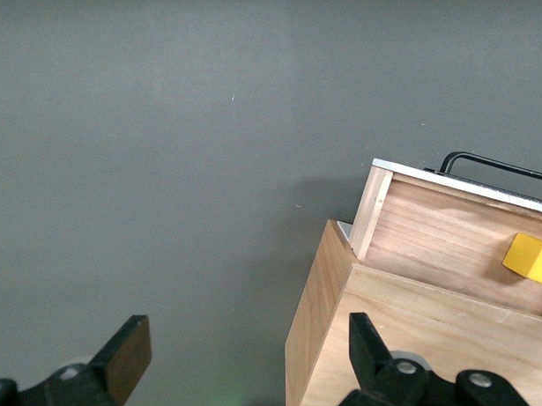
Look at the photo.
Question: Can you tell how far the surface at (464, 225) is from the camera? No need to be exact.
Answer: around 44 centimetres

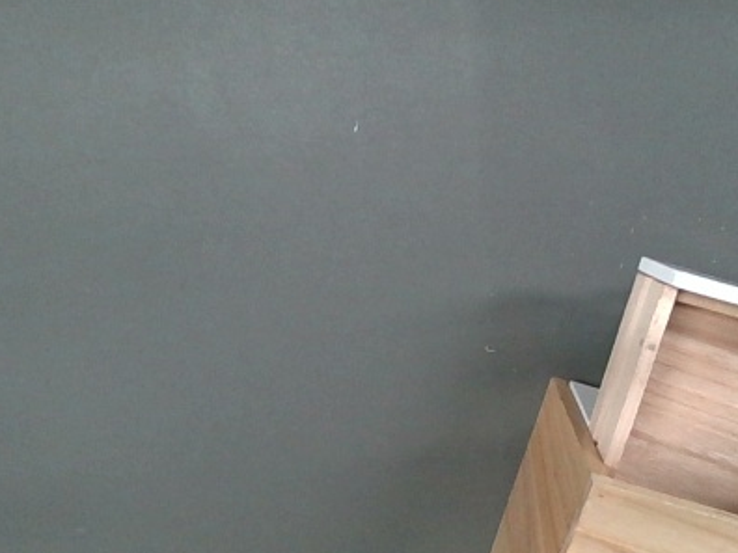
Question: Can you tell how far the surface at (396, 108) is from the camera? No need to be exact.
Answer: around 56 centimetres

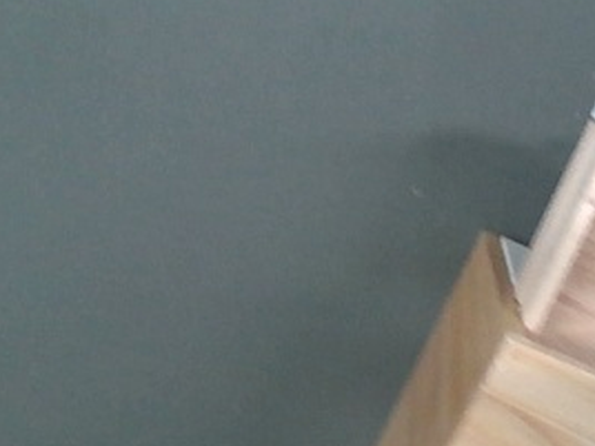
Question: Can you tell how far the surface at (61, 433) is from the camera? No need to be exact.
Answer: around 71 centimetres

